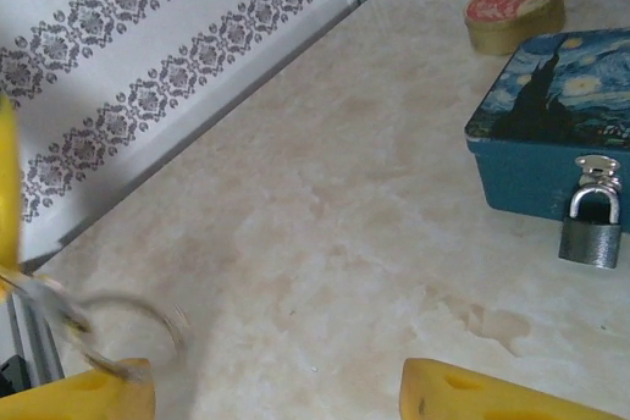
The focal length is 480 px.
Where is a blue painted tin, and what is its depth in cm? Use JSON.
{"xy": [574, 93], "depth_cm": 31.8}
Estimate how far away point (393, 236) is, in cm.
40.5
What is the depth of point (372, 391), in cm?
31.7
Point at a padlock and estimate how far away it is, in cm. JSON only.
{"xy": [590, 239], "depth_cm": 29.9}
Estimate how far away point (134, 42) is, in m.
0.693
